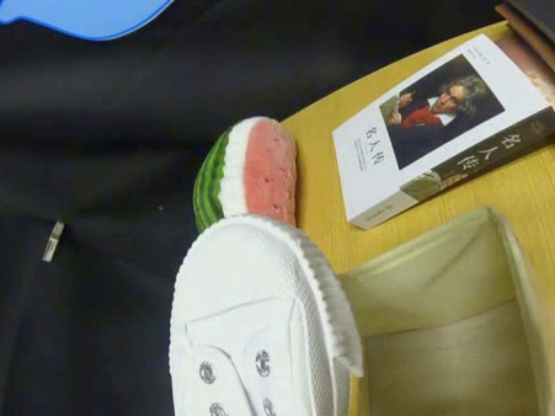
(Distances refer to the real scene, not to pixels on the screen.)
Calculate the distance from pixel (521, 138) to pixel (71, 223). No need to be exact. ~103 cm
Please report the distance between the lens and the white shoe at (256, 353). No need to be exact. ~13 cm
